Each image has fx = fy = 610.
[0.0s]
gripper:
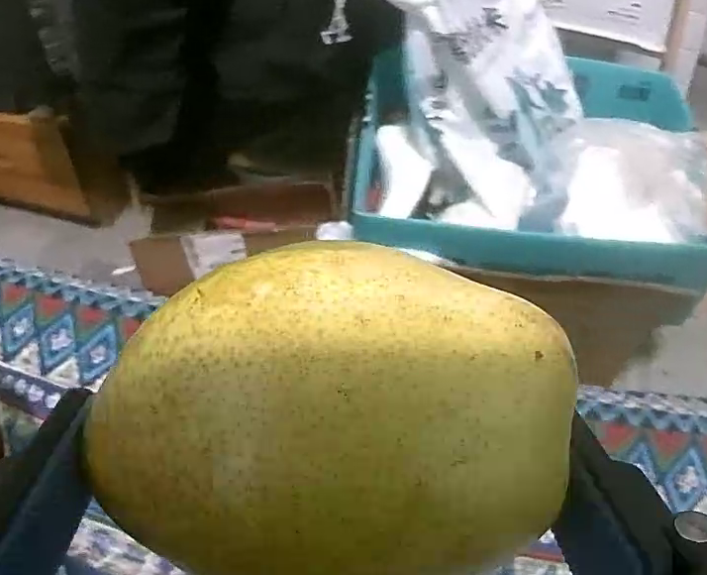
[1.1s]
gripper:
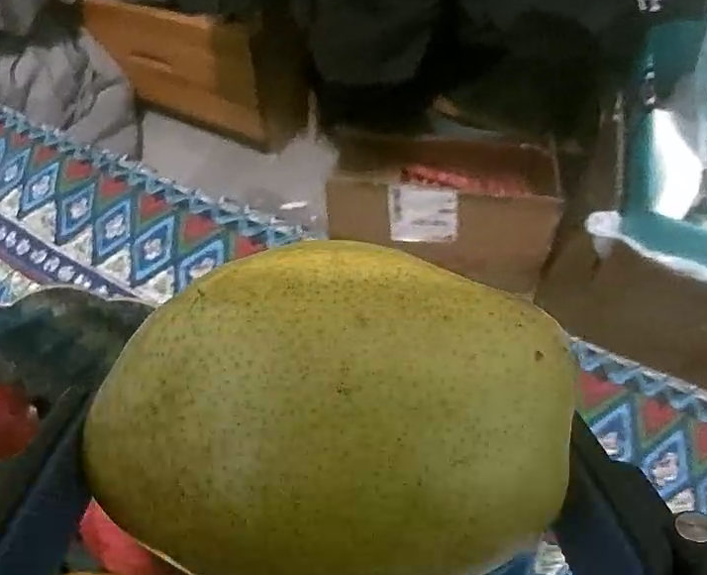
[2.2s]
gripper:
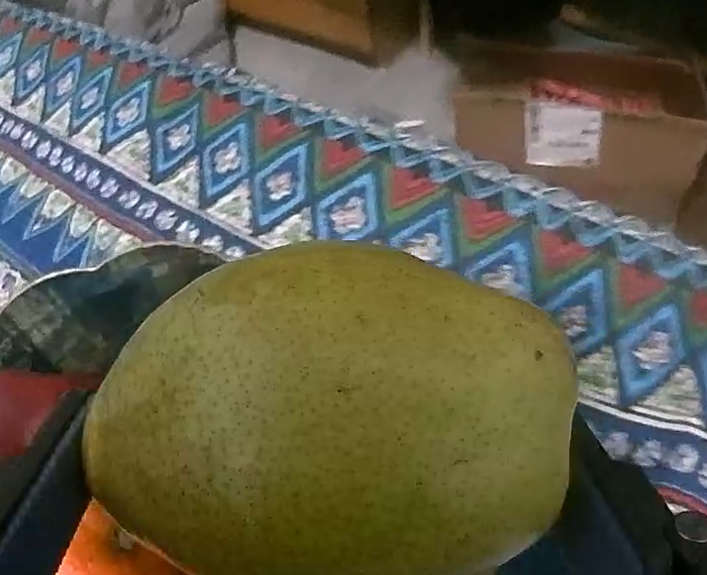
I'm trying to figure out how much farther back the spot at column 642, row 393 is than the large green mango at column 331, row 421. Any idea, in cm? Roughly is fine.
13 cm

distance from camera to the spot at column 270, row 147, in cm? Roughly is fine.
28 cm

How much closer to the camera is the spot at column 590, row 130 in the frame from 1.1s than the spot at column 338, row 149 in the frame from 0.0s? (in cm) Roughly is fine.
15 cm

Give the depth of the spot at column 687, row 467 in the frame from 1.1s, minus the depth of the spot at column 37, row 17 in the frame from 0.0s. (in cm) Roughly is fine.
-27 cm

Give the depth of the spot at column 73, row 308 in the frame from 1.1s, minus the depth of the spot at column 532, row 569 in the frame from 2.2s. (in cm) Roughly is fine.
14 cm

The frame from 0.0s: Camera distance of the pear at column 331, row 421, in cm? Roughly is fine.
8 cm

